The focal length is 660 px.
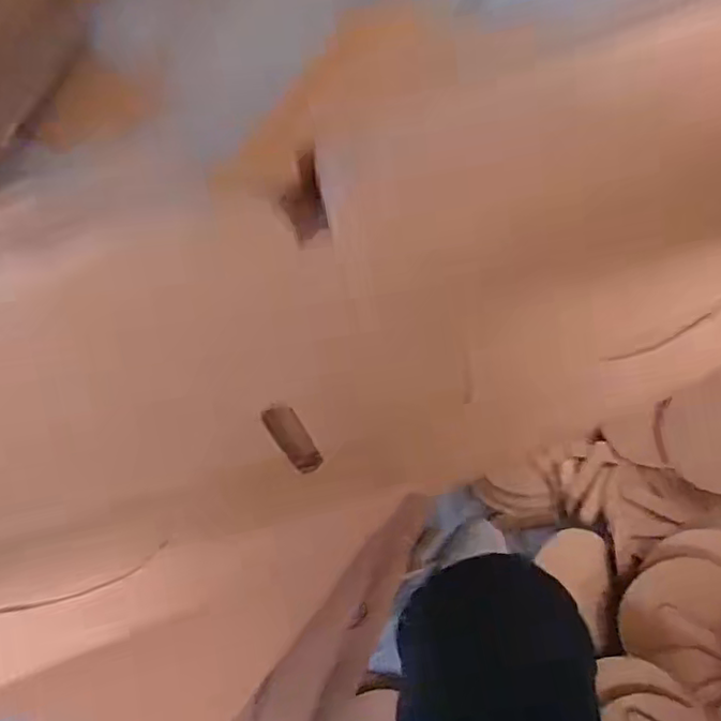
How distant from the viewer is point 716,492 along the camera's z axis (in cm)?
82.1

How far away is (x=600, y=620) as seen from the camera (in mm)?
789

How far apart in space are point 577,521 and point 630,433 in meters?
0.139

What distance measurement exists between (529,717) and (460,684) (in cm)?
5.1

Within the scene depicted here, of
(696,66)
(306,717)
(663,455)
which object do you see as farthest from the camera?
(663,455)

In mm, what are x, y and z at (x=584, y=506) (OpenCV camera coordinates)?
(306, 199, 853)

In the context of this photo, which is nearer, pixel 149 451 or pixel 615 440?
pixel 149 451

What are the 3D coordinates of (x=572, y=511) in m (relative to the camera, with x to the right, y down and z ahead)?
(0.290, 0.206, 0.856)

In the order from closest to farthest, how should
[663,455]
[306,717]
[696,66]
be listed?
[306,717]
[696,66]
[663,455]

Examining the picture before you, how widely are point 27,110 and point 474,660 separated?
1028 millimetres

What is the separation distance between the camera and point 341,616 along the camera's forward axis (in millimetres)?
696

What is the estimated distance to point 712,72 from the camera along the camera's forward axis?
746 mm

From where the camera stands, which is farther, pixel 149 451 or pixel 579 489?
pixel 579 489

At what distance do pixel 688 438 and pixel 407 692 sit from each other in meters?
0.582

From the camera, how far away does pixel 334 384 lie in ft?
1.867

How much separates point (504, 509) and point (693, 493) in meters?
0.253

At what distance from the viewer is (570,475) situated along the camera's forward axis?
0.865m

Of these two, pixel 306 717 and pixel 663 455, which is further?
pixel 663 455

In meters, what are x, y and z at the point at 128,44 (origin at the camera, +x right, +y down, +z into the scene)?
(-0.370, -0.507, 1.190)

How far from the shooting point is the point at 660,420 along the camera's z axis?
848 mm

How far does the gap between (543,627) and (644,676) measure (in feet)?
1.330

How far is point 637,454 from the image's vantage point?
850mm

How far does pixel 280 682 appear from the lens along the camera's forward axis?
67.6 cm
